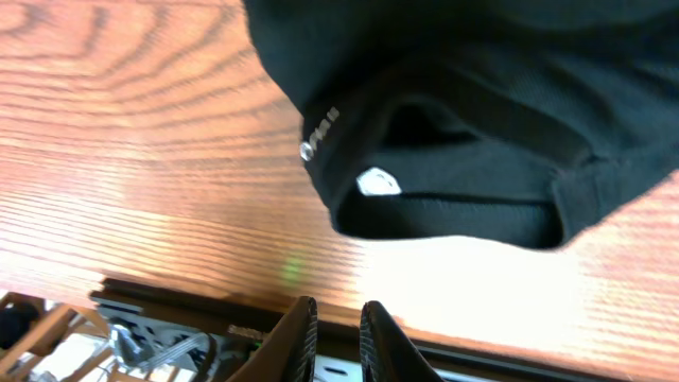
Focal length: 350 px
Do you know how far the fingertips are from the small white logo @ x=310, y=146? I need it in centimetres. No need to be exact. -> 7 cm
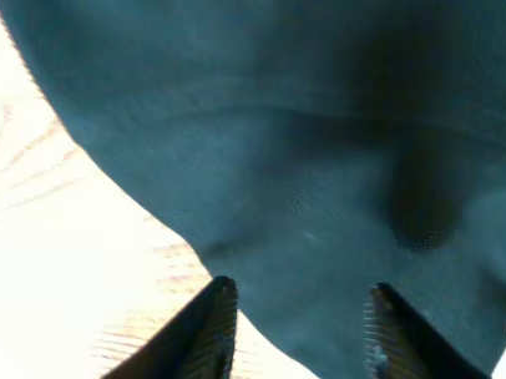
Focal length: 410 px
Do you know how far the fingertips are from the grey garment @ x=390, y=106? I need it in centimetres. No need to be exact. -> 6 cm
